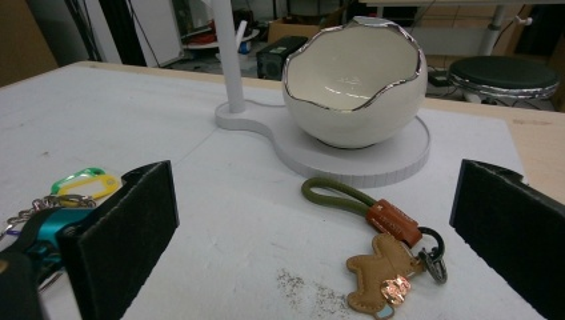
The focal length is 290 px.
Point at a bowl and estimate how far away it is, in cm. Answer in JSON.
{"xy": [355, 80], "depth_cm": 32.7}
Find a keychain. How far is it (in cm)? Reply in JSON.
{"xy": [380, 246], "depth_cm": 20.0}
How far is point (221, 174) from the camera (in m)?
0.29
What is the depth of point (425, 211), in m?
0.24
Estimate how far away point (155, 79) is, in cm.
52.3
